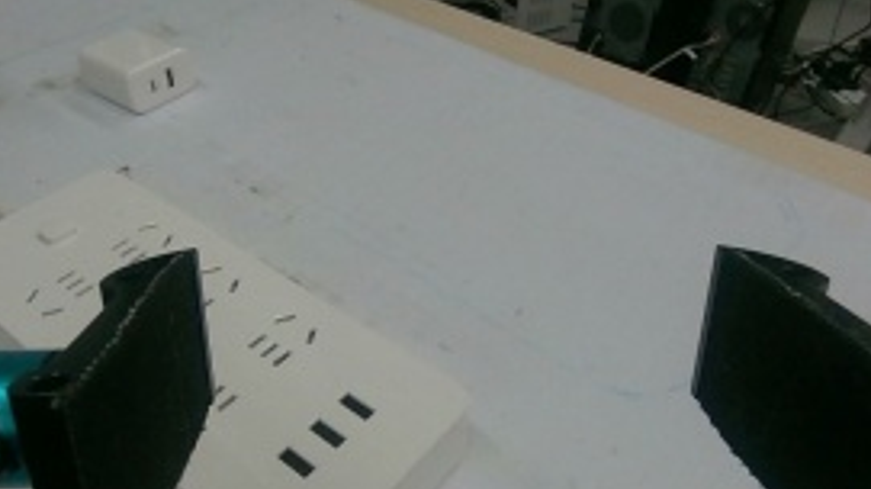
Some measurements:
Should the long white power strip go down or up in the frame in order to reach the plug adapter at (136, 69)?
up
Keeping the plug adapter where it is, which way must the long white power strip be moved to reach it, right or left?
left
to bring the plug adapter to the long white power strip, closer to camera or farther from camera?
closer
Is the plug adapter under 0.05 meters wide? Answer yes or no.
no
